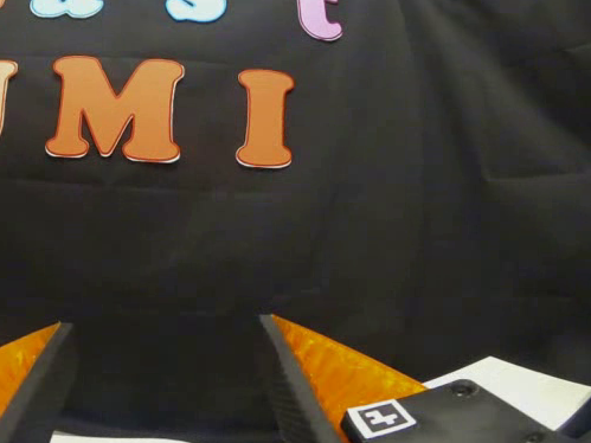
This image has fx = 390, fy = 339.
Q: What distance separates the spot at 474,326 from the spot at 282,29? Use centimeters. Roughly is fine.
A: 145 centimetres
Q: Please tell me whether the spot at 473,162 or the spot at 140,334 is farther from the camera.
A: the spot at 473,162
Q: Tell me which of the spot at 474,326 and the spot at 136,318 sits nearer to the lens.
A: the spot at 136,318
Q: How far does the spot at 165,269 lie from the point of view of this shot? Use centimeters. Roughly is fine.
A: 111 centimetres
Q: Is the spot at 282,29 out past 200 centimetres from the camera? (yes/no)
A: no
Q: How long would a straight line from the spot at 136,318 to the spot at 255,47 be? Use centimeters. Roughly is fine.
A: 106 centimetres
Q: How far back from the lens is the spot at 255,47? Use centimeters. Roughly is fine.
A: 114 centimetres
